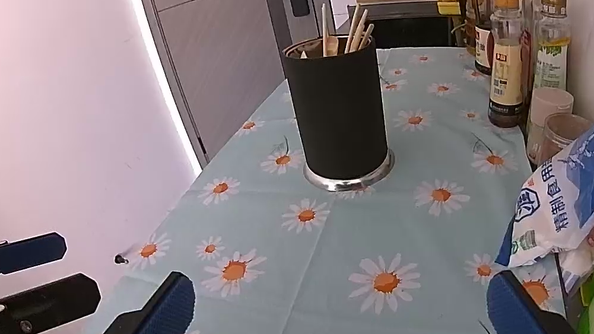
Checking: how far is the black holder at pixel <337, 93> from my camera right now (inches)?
approximately 15.0 inches
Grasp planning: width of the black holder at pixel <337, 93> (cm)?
approximately 10.1 centimetres
